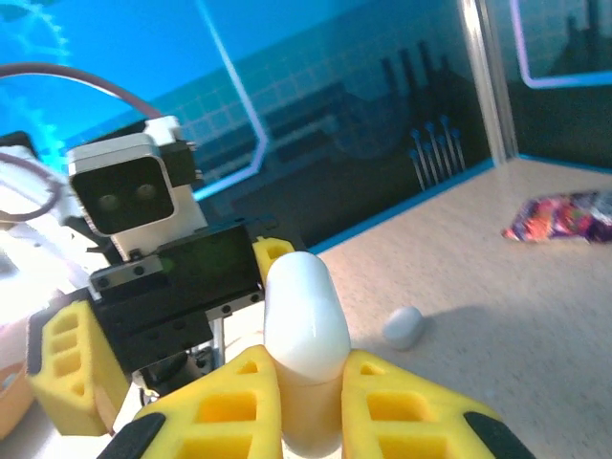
[request] Please tell me whether the spot at pixel (503, 109) or the spot at pixel (518, 248) is farther from the camera. Tell me briefly.
[reply] the spot at pixel (503, 109)
[request] How far is the spot at pixel (338, 429) located from the spot at pixel (163, 98)? Tell me briefly.
[reply] Looks like 0.724 meters.
[request] The spot at pixel (91, 16): less than 0.4 meters from camera?
[reply] no
[request] The spot at pixel (347, 153) vs the spot at pixel (593, 206): is the first one nearer the camera?
[reply] no
[request] How distant is the spot at pixel (593, 206) from the spot at pixel (518, 248)? Tell me briefly.
[reply] Straight line: 0.105 meters.
[request] What's the distance to the spot at pixel (163, 98) from the camera position? Tell me briefly.
[reply] 0.691 meters, roughly.
[request] is the spot at pixel (338, 429) closer than 0.04 meters to the camera
[reply] no
